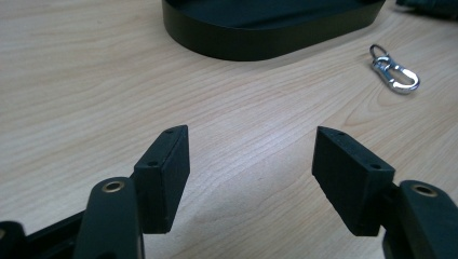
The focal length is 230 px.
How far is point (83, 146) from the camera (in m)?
0.142
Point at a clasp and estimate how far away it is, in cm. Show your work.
Position in the image: (394, 69)
Opposite edges: (372, 57), (413, 90)
Span in pixels = √((413 − 372)² + (90 − 57)²) = 53 px
True span ≈ 4.8 cm
Depth = focal length × true span ÷ span in pixels = 230 × 4.8 ÷ 53 = 20.8 cm
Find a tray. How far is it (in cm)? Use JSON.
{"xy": [270, 37], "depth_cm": 20.4}
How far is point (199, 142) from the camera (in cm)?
15.2
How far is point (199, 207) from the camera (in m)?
0.125
